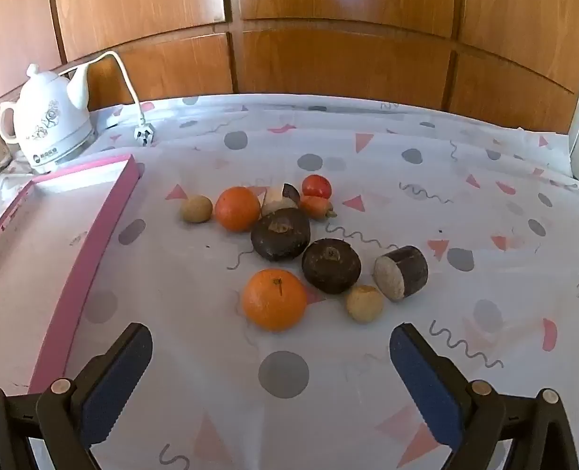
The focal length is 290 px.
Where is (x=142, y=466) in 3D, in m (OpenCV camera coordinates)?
(-0.080, 0.132, 0.109)

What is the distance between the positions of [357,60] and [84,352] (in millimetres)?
534

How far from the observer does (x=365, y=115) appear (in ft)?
1.470

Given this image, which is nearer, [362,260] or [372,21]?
[362,260]

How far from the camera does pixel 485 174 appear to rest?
0.343 m

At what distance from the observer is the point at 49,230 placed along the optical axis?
24.8 centimetres

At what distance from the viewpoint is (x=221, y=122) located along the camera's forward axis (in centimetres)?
42.7

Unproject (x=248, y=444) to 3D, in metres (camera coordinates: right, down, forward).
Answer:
(-0.021, 0.115, 0.128)

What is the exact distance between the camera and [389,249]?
24.4cm

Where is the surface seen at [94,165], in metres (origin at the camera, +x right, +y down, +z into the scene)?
(-0.246, -0.090, 0.300)

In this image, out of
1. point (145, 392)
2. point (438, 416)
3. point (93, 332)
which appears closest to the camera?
point (438, 416)

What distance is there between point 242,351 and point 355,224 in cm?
15.7

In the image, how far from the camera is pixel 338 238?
0.255 meters

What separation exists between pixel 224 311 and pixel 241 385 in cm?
5.6

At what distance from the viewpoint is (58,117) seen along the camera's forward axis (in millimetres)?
337

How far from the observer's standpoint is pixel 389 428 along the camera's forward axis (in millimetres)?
134

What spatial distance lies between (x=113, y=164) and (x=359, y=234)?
29.5 centimetres

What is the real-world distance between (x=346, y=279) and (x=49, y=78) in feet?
1.804

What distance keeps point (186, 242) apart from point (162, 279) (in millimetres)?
43

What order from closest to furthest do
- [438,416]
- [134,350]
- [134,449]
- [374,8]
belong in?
[438,416] < [134,350] < [134,449] < [374,8]

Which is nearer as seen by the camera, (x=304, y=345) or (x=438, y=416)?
(x=438, y=416)

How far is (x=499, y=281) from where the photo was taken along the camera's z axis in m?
0.214
